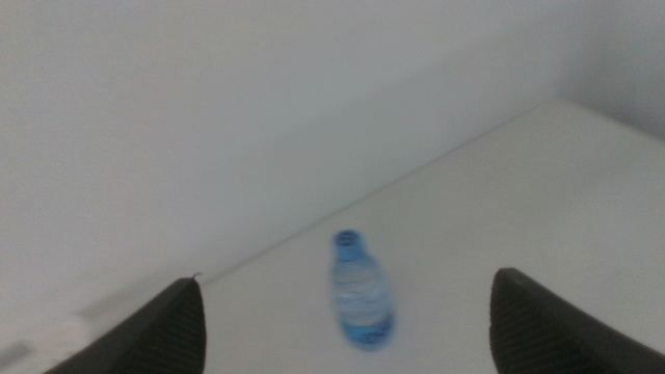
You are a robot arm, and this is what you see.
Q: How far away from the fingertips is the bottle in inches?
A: About 15 inches from the bottle.
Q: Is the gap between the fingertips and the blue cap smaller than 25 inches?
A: yes
